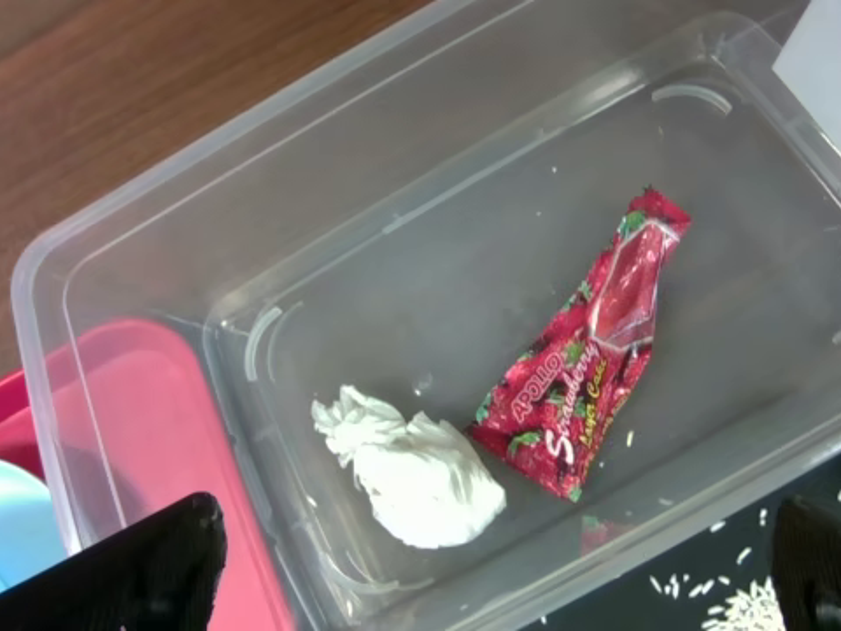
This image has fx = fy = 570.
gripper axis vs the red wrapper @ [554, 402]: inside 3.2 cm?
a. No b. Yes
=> a. No
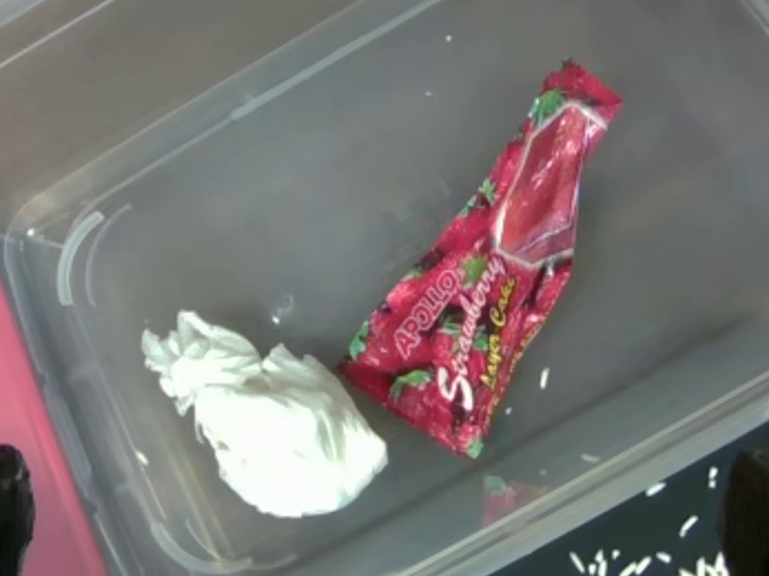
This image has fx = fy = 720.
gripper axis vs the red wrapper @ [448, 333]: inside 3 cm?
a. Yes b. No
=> b. No
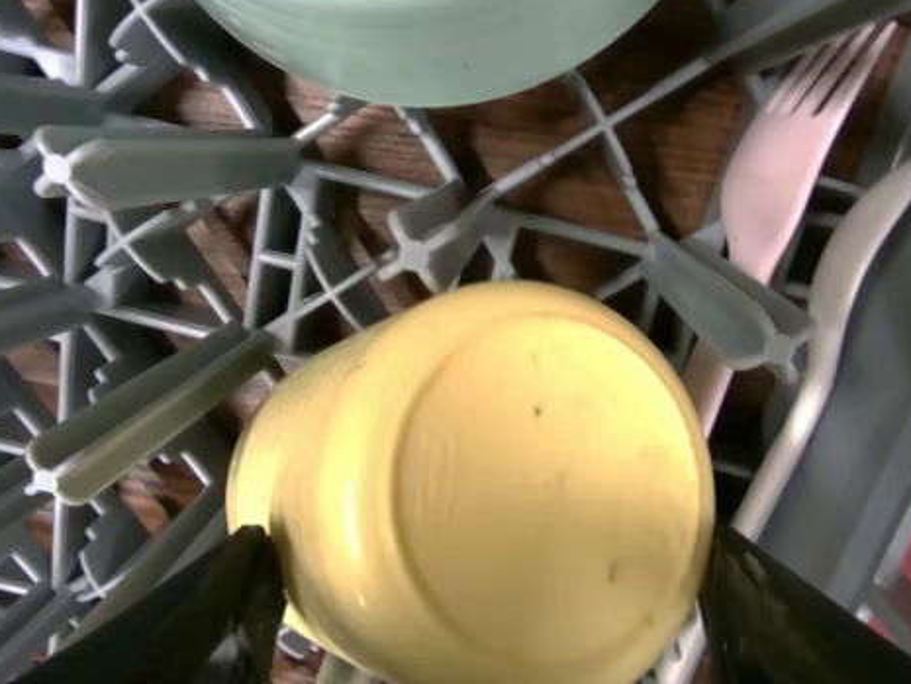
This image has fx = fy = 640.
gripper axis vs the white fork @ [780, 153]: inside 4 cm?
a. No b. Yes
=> a. No
